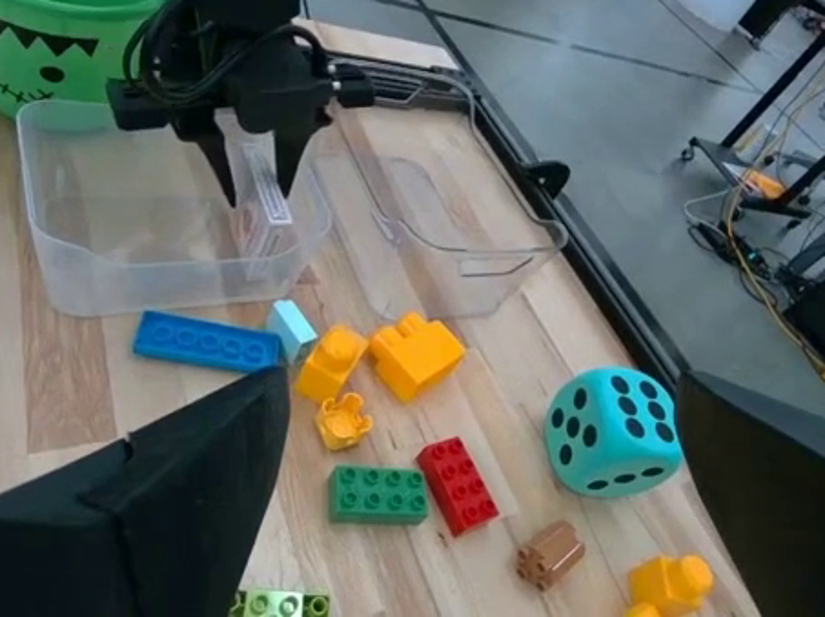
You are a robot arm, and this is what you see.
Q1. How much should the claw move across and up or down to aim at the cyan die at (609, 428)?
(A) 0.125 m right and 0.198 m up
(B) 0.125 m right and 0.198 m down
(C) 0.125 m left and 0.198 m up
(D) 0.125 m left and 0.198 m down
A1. B

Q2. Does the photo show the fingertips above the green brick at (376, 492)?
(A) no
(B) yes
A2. B

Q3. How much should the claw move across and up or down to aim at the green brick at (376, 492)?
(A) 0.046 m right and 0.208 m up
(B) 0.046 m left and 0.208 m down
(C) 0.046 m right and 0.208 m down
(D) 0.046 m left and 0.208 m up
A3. B

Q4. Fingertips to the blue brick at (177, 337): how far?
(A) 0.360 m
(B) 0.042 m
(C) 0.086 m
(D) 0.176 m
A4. A

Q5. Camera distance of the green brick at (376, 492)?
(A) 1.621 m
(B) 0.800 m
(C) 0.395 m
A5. C

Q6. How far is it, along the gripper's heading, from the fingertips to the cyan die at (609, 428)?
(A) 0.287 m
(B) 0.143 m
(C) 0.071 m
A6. A

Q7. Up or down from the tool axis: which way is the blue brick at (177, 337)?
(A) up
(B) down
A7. B

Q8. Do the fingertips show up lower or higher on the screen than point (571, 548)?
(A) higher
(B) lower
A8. A

